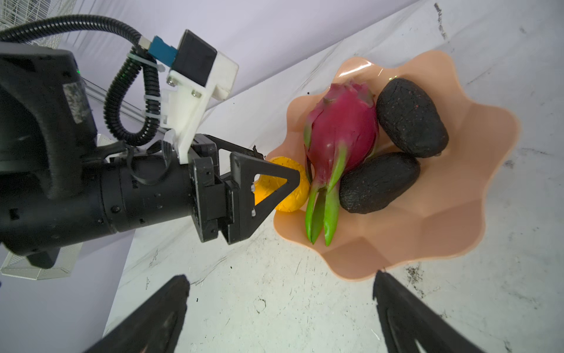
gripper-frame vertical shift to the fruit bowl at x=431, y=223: 3.7 centimetres down
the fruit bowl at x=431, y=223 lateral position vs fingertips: 14.6 centimetres to the right
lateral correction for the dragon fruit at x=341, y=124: 6.9 centimetres to the right
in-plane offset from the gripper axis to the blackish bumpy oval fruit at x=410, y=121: 13.4 centimetres to the right, then 4.1 centimetres up
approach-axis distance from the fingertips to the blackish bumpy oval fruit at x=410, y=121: 14.2 centimetres
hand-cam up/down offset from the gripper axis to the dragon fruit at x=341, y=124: 3.5 centimetres up
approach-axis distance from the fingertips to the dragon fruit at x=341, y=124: 16.0 centimetres
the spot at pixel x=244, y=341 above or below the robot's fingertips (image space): below
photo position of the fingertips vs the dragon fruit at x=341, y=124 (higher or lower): lower
